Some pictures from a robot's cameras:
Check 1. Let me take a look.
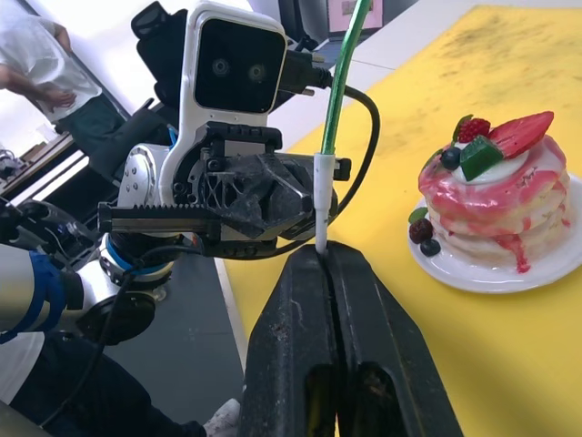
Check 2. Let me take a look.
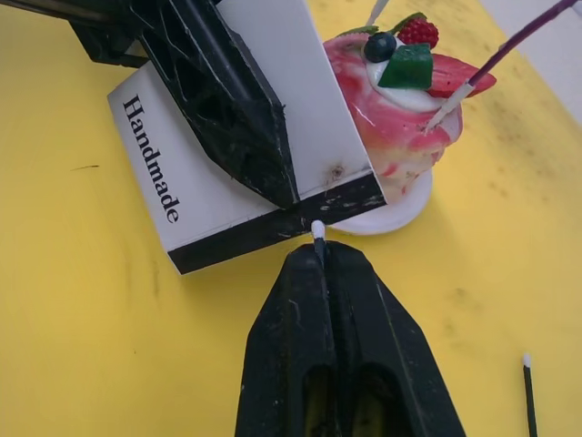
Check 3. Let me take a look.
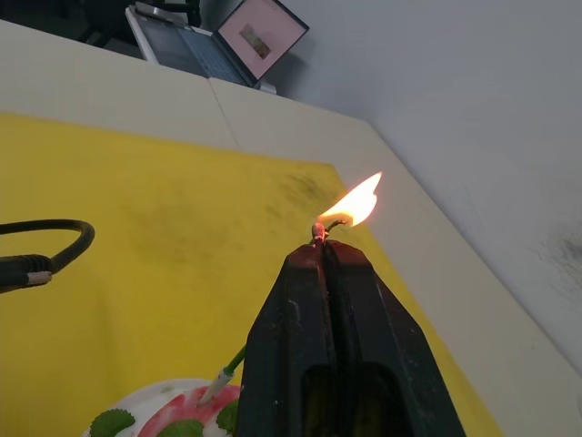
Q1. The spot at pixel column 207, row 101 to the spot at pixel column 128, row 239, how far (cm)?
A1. approx. 30.8 cm

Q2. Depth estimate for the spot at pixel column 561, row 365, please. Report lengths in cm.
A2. approx. 48.3 cm

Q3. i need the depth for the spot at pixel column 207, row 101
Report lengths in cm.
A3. approx. 52.5 cm

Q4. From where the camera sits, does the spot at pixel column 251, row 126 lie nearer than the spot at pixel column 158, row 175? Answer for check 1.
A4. yes

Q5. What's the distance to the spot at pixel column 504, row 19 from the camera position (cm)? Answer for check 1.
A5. approx. 47.2 cm

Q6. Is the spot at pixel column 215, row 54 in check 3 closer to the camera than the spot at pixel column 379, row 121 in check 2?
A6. no

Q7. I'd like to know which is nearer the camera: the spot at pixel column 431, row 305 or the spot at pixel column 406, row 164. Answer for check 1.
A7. the spot at pixel column 431, row 305

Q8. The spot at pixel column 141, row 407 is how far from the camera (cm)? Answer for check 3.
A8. approx. 18.3 cm

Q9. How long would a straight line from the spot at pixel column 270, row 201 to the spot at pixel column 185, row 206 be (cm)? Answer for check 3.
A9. approx. 10.5 cm

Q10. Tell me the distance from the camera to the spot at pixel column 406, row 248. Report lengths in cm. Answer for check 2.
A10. approx. 21.6 cm

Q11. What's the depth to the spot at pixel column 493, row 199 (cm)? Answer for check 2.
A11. approx. 26.3 cm

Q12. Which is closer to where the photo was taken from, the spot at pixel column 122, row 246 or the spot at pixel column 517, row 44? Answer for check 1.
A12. the spot at pixel column 122, row 246

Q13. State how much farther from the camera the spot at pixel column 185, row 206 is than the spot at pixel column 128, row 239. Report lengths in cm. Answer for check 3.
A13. approx. 5.7 cm

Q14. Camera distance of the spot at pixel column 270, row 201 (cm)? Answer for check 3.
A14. approx. 40.8 cm

